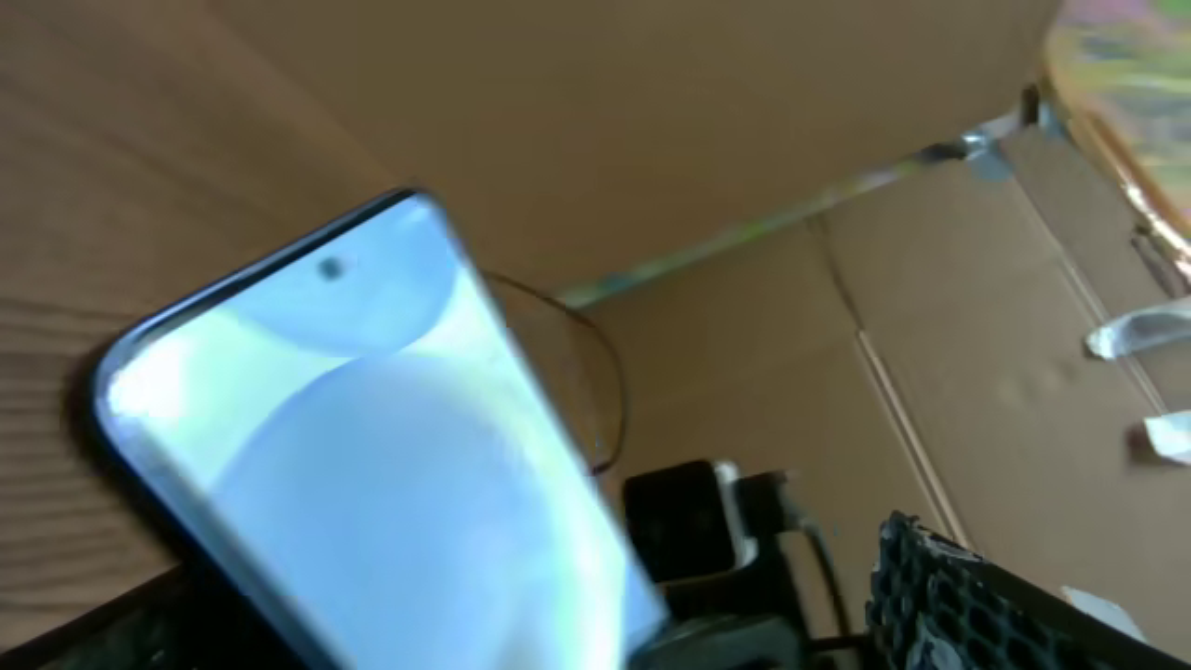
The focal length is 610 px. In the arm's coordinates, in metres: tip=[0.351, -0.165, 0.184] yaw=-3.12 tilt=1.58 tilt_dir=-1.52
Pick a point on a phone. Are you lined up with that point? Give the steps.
Phone: pixel (354, 447)
Spot straight below the gripper: (496, 581)
Offset right in the image ≈ -0.033 m
Offset up in the image ≈ -0.004 m
Image right, in the arm's axes = (cos(yaw), sin(yaw)) = (cos(-3.12), sin(-3.12)) = (-1.000, -0.022)
Image up, in the arm's axes = (-sin(yaw), cos(yaw)) = (0.022, -1.000)
Move = offset right × image right + offset up × image up = -0.033 × (-1.000, -0.022) + (-0.004) × (0.022, -1.000) = (0.033, 0.005) m
Goal = tip + move = (0.351, -0.165) + (0.033, 0.005) = (0.384, -0.160) m
Distance to move = √(0.033² + 0.005²) = 0.033 m
Lined up (within 0.02 m)? 0.033 ≥ 0.02, so no
